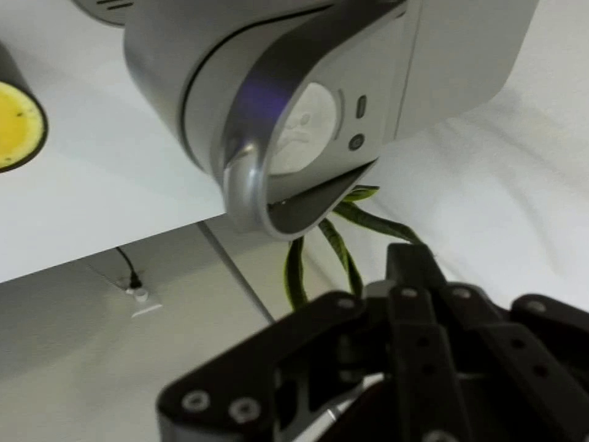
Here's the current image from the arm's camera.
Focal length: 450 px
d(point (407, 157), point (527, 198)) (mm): 257
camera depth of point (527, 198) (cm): 64.9
